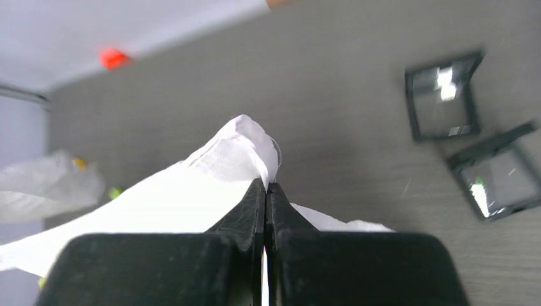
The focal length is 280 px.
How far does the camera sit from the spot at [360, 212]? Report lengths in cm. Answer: roughly 37.4 centimetres
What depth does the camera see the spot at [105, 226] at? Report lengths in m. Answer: roughly 0.201 metres
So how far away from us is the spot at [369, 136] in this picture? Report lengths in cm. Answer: roughly 37.7 centimetres
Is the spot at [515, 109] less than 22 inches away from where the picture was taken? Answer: yes
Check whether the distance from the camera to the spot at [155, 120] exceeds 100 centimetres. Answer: no
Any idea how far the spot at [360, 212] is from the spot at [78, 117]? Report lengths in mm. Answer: roughly 699 millimetres
